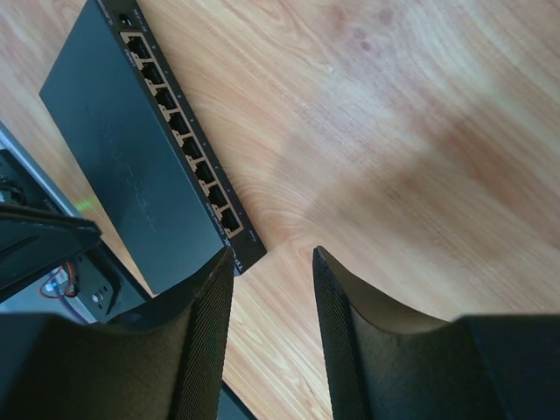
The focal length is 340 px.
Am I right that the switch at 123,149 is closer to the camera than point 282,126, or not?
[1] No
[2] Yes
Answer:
1
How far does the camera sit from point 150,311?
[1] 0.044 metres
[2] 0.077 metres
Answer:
2
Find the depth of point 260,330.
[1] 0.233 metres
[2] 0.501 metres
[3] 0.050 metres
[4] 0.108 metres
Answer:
1
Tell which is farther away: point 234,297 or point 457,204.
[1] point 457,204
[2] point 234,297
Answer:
2
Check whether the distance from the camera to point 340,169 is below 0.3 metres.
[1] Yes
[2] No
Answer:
1
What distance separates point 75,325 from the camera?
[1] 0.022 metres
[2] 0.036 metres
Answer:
2
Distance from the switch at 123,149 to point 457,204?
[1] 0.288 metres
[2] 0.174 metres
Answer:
2
